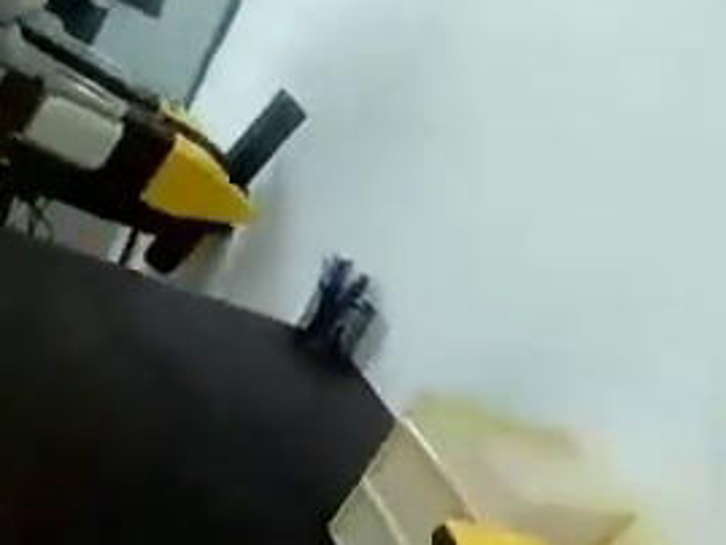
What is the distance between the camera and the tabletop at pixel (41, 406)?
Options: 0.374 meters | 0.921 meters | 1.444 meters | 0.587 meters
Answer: 0.374 meters
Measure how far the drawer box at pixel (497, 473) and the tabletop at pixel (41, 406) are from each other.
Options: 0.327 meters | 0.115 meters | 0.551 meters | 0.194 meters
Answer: 0.327 meters
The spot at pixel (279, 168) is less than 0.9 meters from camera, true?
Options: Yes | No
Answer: No
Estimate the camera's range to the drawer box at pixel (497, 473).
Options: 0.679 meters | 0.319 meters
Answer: 0.319 meters
